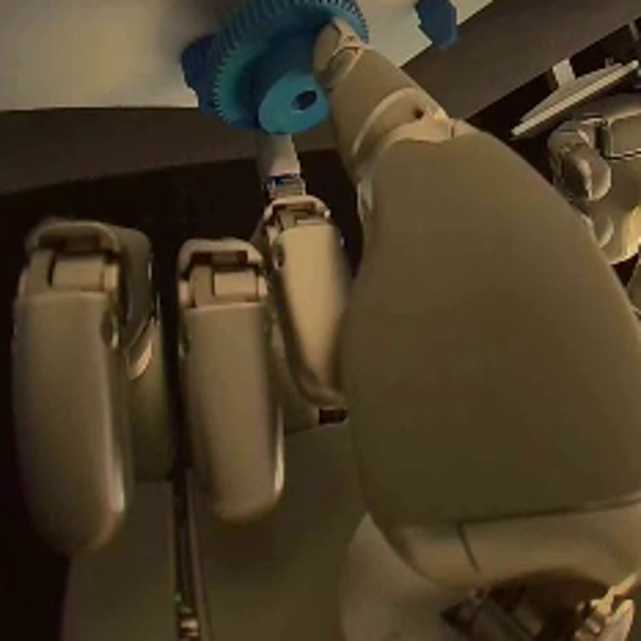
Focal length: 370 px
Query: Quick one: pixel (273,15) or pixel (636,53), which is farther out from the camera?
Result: pixel (636,53)
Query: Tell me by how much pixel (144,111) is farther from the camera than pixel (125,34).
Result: 6.4 centimetres
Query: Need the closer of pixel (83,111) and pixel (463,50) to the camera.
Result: pixel (83,111)
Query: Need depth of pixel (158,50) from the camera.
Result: 12.5 centimetres
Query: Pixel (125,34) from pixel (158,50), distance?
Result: 1.8 centimetres
